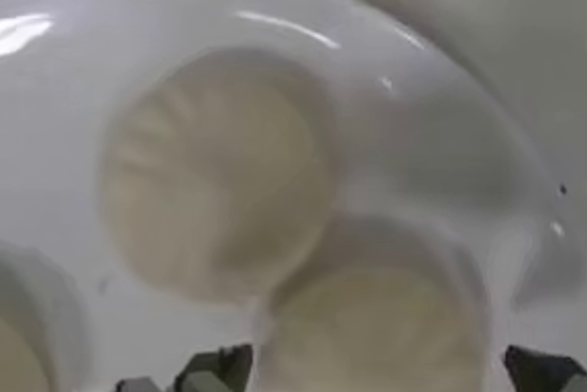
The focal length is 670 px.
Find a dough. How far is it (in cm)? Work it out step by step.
Location: (217, 180)
Opposite edges: (150, 92), (276, 282)
Apparent size = √((276 - 150)² + (282 - 92)²) = 228 px
True size ≈ 8.3 cm
Distance from the camera = focal length · true size / apparent size = 670 · 8.3 / 228 = 24.4 cm
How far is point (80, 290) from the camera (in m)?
0.237
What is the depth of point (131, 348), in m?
0.239
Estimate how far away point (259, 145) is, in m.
0.246
